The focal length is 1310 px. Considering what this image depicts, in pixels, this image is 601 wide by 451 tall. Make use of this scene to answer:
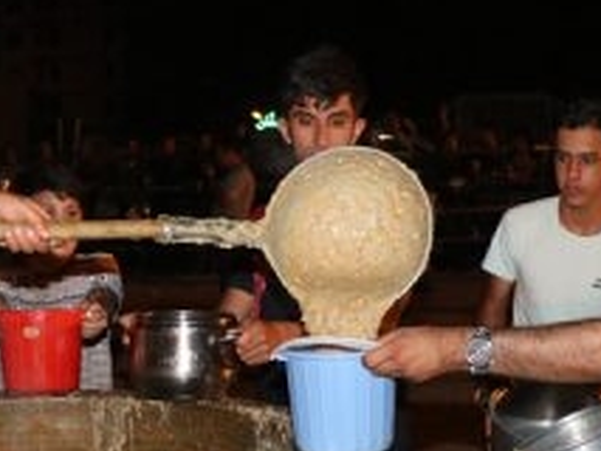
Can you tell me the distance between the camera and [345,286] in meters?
3.07

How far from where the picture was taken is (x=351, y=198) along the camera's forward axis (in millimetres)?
3073

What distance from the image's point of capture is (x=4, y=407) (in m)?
3.33

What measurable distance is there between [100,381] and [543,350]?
1.78m

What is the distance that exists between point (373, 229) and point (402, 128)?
17.5 meters

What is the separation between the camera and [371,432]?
8.85ft

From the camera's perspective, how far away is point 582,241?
15.9ft

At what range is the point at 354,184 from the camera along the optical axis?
3.10 m

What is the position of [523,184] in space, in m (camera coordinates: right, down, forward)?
(3.13, -0.58, 19.20)

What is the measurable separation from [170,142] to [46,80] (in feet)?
139

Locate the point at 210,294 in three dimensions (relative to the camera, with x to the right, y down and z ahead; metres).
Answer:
(-1.09, 0.83, 15.71)

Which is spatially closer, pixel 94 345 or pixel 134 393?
pixel 134 393

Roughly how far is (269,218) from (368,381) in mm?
601

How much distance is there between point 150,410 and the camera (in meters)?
3.40

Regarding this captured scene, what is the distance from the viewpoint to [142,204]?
1939 centimetres

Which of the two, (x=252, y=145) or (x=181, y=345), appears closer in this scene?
(x=181, y=345)

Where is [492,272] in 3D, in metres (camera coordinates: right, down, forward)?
(0.71, 0.18, 5.04)

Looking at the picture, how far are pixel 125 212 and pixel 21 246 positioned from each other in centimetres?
1661

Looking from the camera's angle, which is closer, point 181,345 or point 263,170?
point 181,345

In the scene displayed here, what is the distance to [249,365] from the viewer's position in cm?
371

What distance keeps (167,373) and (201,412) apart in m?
0.17
